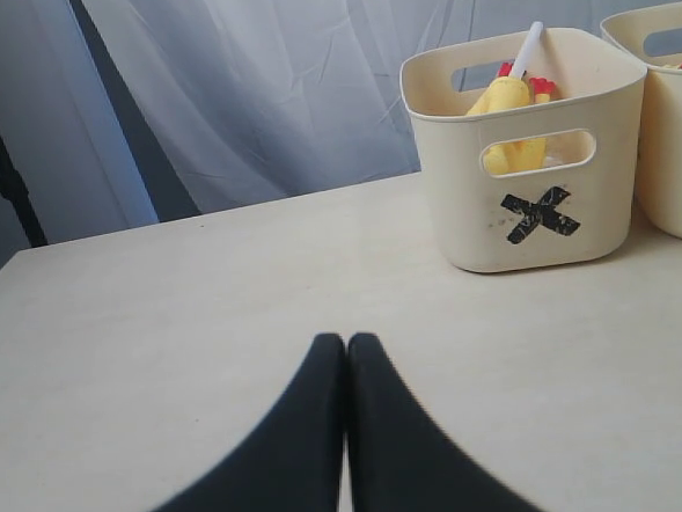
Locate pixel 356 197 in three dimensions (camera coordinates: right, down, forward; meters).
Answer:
(0.018, -0.068, 0.663)

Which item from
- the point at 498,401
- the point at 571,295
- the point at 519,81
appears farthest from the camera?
the point at 519,81

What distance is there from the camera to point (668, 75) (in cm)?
40.0

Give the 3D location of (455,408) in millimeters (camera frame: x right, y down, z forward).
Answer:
(72, 96, 368)

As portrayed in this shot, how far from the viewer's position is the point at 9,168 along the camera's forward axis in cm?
77.3

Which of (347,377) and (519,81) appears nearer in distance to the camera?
(347,377)

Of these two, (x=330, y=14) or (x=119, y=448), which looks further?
(x=330, y=14)

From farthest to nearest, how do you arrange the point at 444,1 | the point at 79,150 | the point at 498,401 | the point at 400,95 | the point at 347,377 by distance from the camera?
1. the point at 79,150
2. the point at 400,95
3. the point at 444,1
4. the point at 498,401
5. the point at 347,377

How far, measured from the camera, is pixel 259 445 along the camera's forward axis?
77 millimetres

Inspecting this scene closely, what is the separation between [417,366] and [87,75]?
750mm

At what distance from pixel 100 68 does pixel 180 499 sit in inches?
37.10

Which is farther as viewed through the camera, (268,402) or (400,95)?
(400,95)

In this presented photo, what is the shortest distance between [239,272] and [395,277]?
16.1cm

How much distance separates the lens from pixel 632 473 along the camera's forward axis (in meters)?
0.308

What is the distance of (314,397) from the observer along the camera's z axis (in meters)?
0.090

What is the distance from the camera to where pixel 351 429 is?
0.322 feet

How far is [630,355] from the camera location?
1.234 feet

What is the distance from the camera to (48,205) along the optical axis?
1056 mm

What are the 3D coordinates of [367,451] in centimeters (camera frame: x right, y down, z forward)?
(0.4, 2.6, 7.7)

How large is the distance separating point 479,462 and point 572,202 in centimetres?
20.9

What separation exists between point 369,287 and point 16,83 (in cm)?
76.3

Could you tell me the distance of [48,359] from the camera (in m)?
0.503

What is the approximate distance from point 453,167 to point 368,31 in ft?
1.294
